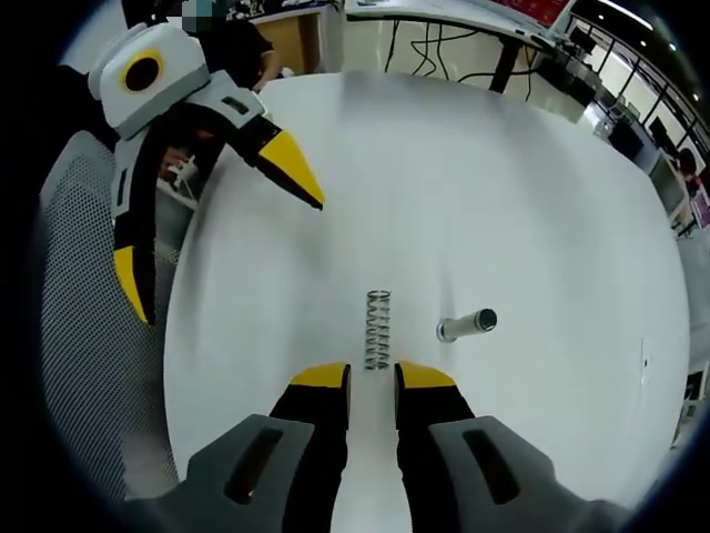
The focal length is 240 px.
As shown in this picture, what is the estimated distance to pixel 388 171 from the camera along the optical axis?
20.1 centimetres

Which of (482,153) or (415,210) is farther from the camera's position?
(482,153)

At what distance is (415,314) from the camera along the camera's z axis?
153mm

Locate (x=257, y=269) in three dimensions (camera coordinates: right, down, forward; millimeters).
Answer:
(-81, 6, 166)

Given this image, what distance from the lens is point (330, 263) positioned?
167 mm

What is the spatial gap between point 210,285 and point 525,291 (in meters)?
0.26

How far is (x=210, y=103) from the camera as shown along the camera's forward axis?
9.7 centimetres

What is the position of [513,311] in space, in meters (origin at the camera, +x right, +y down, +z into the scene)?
(0.114, 0.038, 0.152)

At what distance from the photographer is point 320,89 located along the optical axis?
10.56 inches

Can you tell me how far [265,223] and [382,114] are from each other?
184mm

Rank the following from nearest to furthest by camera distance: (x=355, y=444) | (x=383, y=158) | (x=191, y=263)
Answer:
1. (x=355, y=444)
2. (x=191, y=263)
3. (x=383, y=158)

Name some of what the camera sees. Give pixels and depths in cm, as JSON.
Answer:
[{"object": "spring", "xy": [377, 329], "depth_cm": 14.9}]

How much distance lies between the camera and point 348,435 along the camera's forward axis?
121mm

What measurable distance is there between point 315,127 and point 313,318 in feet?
0.67

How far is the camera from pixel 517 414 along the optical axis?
0.12 m

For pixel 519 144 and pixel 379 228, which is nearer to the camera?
pixel 379 228

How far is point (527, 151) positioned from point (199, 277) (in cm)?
39.0

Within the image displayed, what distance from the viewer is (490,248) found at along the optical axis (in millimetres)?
172
